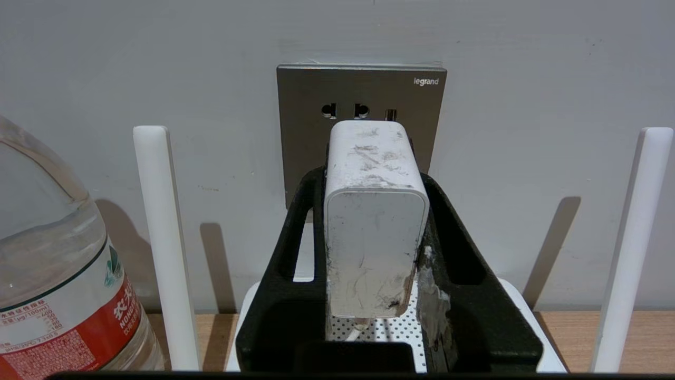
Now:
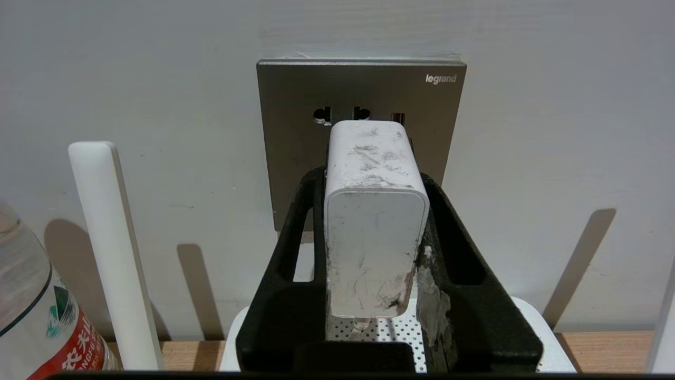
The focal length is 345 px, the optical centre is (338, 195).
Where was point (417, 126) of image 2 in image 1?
[410, 123]
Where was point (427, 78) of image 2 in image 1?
[415, 81]
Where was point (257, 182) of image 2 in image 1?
[272, 168]
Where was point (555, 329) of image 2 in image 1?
[534, 309]
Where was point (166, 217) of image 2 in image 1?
[193, 198]
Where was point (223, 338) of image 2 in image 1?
[236, 311]
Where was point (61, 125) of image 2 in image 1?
[111, 117]
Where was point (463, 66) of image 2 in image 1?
[444, 71]
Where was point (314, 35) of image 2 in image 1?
[323, 45]
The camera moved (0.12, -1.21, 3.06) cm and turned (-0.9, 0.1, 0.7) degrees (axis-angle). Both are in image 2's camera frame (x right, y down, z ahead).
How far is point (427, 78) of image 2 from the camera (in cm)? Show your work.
In image 1: (415, 81)
Lens distortion: small
Without the rotation = (415, 81) rotated by (0.9, -0.1, -0.7) degrees = (413, 74)
Parallax in x = 413 - 427 = -14 px
Pixels from centre = 413 - 338 = 75 px
Depth = (focal length * move right - pixels from centre * move ahead) / parallax = (345 * 0.12 - 75 * 3.06) / (-14) = (41.4 - 229.5) / (-14) = -188.1 / (-14) = 13.4 cm
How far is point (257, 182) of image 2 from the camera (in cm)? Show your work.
In image 1: (272, 168)
Lens distortion: small
Without the rotation = (272, 168) rotated by (0.9, -0.1, -0.7) degrees = (271, 163)
Parallax in y = 163 - 182 = -19 px
Pixels from centre = 163 - 195 = -32 px
Depth = (focal length * move down - pixels from centre * move ahead) / parallax = (345 * (-1.21) - (-32) * 3.06) / (-19) = (-417.45 - (-97.92)) / (-19) = -319.53 / (-19) = 16.8 cm
